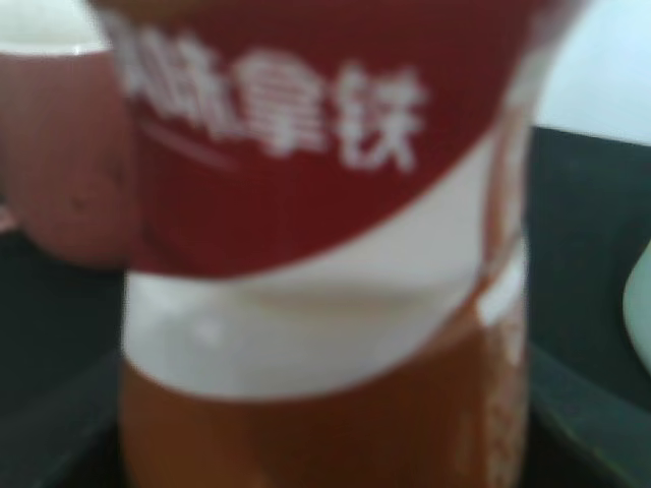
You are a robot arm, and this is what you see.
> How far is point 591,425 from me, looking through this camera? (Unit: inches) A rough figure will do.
Estimated at 3 inches.
